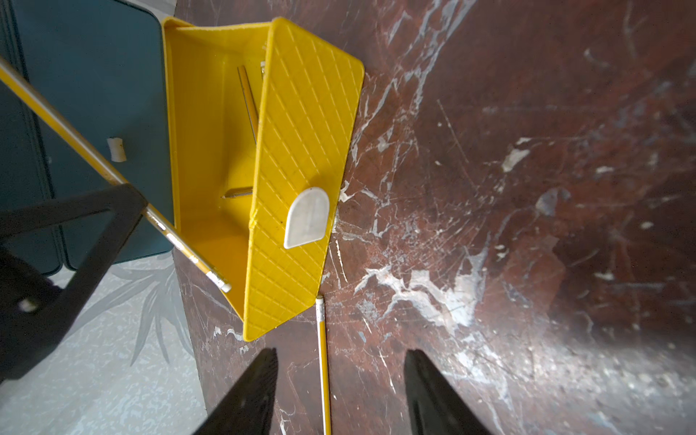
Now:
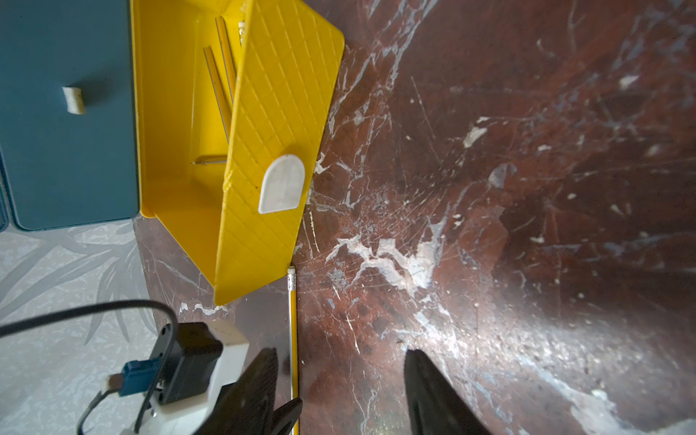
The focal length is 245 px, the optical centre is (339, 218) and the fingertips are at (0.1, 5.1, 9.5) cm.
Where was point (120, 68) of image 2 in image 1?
[156, 116]
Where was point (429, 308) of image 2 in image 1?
[473, 349]
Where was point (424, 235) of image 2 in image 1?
[462, 267]
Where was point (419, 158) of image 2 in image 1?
[452, 184]
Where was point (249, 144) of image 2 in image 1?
[273, 182]
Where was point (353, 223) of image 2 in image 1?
[381, 253]
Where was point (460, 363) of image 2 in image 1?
[515, 415]
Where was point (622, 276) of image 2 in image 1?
out of view
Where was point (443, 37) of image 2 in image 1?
[471, 56]
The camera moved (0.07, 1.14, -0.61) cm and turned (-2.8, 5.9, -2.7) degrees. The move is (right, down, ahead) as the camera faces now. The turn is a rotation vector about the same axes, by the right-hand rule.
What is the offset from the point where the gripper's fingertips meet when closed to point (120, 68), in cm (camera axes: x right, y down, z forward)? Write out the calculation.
In image 1: (156, 116)
Lens distortion: small, but non-square pixels can throw off triangulation
Estimated depth ≈ 18.6 cm
Right of the camera ≈ -16.6 cm
Down from the camera ≈ -10.7 cm
From the fingertips = (right, down, depth) − fingertips = (-16.6, -10.7, 18.6) − (0.1, 5.1, 9.5) = (-16.7, -15.8, 9.1) cm
Would the fingertips close on that exact spot? no
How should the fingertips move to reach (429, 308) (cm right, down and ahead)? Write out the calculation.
In image 1: (473, 349)
Lens distortion: small
Corrected for the turn = (473, 349) rotated by (2.8, -5.9, 2.7) degrees = (434, 333)
Disparity in y = 333 − 308 = 25 px
Pixels from centre = 333 − 218 = 115 px
Depth = (focal length × move down − pixels from centre × move ahead) ÷ disparity = (245 × 1.14 − 115 × (-0.61)) ÷ 25 = (279.3 − (-70.15)) ÷ 25 = 349.45 ÷ 25 = 14.0 cm
Right of the camera ≈ 5.2 cm
Down from the camera ≈ 4.8 cm
From the fingertips = (right, down, depth) − fingertips = (5.2, 4.8, 14.0) − (0.1, 5.1, 9.5) = (5.1, -0.3, 4.5) cm
Would the fingertips close on that exact spot? no
